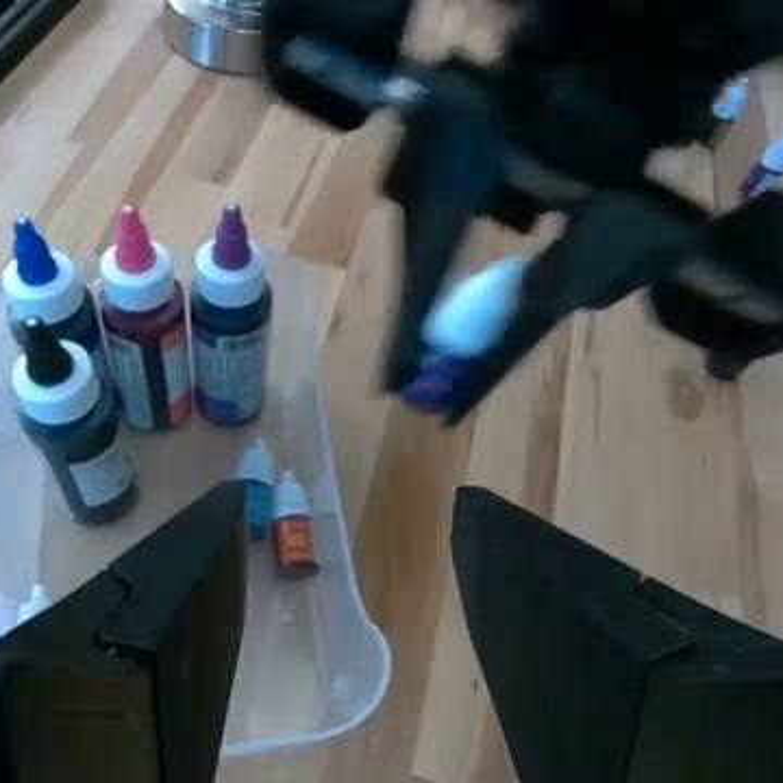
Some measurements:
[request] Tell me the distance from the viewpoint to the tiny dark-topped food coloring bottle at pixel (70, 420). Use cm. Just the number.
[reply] 25.0
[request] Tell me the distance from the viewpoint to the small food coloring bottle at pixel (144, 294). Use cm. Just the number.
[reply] 27.4
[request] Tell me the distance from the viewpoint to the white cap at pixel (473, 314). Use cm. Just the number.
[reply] 19.7
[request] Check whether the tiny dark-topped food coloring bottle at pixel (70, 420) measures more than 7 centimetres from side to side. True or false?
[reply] False
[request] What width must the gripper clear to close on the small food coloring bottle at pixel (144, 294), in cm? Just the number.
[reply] 3.2
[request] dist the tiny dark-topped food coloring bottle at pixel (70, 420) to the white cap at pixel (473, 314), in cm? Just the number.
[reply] 14.4
